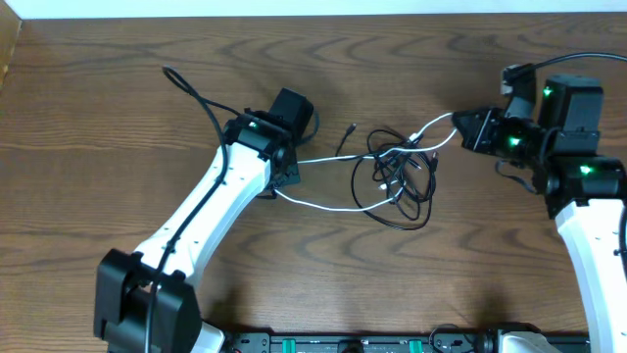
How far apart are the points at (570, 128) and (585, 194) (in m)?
0.09
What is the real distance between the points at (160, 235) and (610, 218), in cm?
46.0
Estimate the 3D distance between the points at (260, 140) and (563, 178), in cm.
34.4
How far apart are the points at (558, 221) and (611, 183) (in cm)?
6.5
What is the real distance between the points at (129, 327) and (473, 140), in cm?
48.6
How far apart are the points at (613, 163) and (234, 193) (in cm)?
41.7
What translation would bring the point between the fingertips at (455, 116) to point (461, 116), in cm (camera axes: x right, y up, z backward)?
0.4, -0.3, 2.0
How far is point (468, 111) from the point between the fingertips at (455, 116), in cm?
3.4
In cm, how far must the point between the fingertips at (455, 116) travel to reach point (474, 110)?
4.9
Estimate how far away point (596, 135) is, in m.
0.52
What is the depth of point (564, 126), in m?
0.52
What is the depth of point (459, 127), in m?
0.70
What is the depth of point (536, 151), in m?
0.57
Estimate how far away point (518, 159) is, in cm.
59.6
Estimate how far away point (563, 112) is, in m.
0.52
